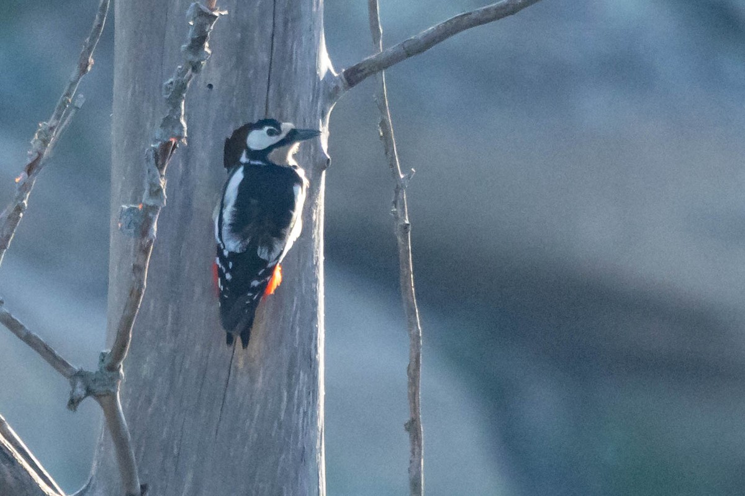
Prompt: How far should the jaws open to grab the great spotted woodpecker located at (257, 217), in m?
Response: Around 0.08 m across.

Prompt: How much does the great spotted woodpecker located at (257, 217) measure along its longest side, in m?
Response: 0.22 m or so.

